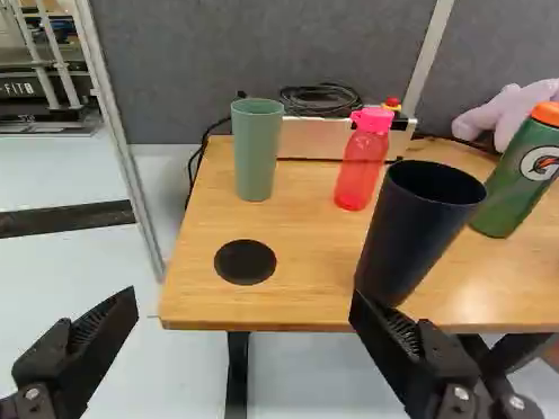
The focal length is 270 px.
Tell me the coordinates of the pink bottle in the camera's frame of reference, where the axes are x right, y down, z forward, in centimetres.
(19.4, -13.1, 42.9)
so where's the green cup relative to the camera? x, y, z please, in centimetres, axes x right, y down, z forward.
(1.6, -17.8, 40.5)
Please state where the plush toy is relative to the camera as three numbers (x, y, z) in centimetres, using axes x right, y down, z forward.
(62.6, -28.9, 63.4)
